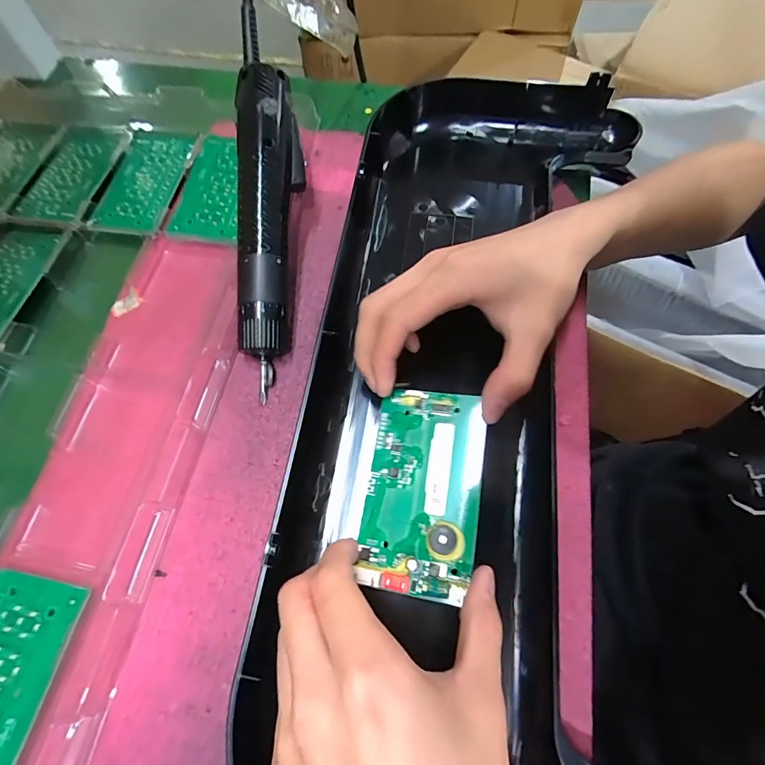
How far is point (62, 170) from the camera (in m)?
0.370
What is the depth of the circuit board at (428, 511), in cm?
22.4
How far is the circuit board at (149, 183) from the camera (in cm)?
35.9
